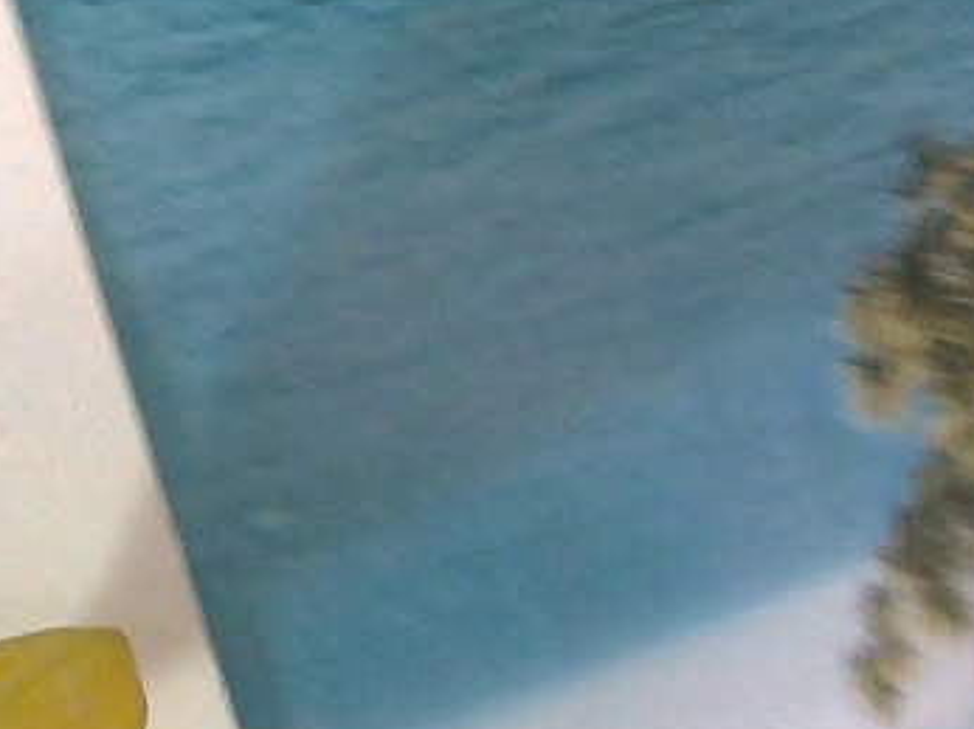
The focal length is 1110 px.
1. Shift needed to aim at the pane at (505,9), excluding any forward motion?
left: 0.015 m and up: 0.046 m
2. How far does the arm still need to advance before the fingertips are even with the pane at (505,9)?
0.054 m
